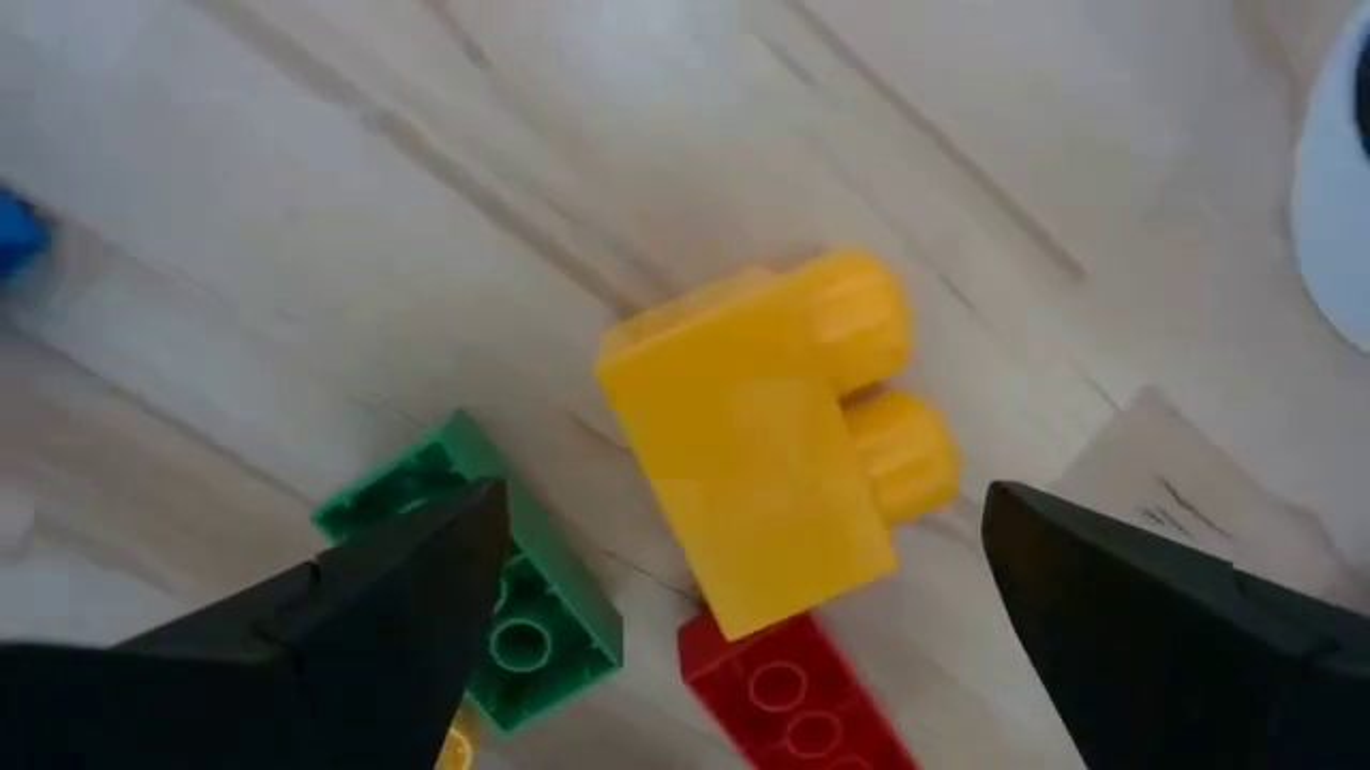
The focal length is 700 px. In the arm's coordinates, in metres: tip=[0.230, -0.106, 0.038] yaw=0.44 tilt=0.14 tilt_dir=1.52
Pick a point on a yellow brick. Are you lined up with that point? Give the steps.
Yellow brick: pixel (771, 439)
Where the gripper would land: (735, 461)
Error right in the image ≈ 0.006 m
Error up in the image ≈ 0.004 m
Image right, in the arm's axes = (cos(yaw), sin(yaw)) = (cos(0.44), sin(0.44)) = (0.905, 0.426)
Image up, in the arm's axes = (-sin(yaw), cos(yaw)) = (-0.426, 0.905)
Move = error right * image right + error up * image up = 0.006 * (0.905, 0.426) + 0.004 * (-0.426, 0.905) = (0.004, 0.006) m
Target = tip + move = (0.230, -0.106) + (0.004, 0.006) = (0.234, -0.100) m
Length of the move = sqrt(0.004^2 + 0.006^2) = 0.007 m
Lined up (within 0.02 m)? 0.007 < 0.02, so yes
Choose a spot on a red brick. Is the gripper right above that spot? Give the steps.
Red brick: pixel (797, 689)
Where the gripper would land: (735, 461)
Error right in the image ≈ 0.017 m
Error up in the image ≈ -0.059 m
Image right, in the arm's axes = (cos(yaw), sin(yaw)) = (cos(0.44), sin(0.44)) = (0.905, 0.426)
Image up, in the arm's axes = (-sin(yaw), cos(yaw)) = (-0.426, 0.905)
Move = error right * image right + error up * image up = 0.017 * (0.905, 0.426) + (-0.059) * (-0.426, 0.905) = (0.041, -0.046) m
Target = tip + move = (0.230, -0.106) + (0.041, -0.046) = (0.271, -0.152) m
Length of the move = sqrt(0.041^2 + (-0.046)^2) = 0.062 m
Lined up (within 0.02 m)? 0.062 >= 0.02, so no
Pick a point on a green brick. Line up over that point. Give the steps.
Green brick: pixel (559, 604)
Where the gripper would land: (735, 461)
Error right in the image ≈ -0.035 m
Error up in the image ≈ -0.038 m
Image right, in the arm's axes = (cos(yaw), sin(yaw)) = (cos(0.44), sin(0.44)) = (0.905, 0.426)
Image up, in the arm's axes = (-sin(yaw), cos(yaw)) = (-0.426, 0.905)
Move = error right * image right + error up * image up = -0.035 * (0.905, 0.426) + (-0.038) * (-0.426, 0.905) = (-0.015, -0.049) m
Target = tip + move = (0.230, -0.106) + (-0.015, -0.049) = (0.215, -0.155) m
Length of the move = sqrt((-0.015)^2 + (-0.049)^2) = 0.051 m
Lined up to begin with (within 0.02 m)? 0.051 >= 0.02, so no
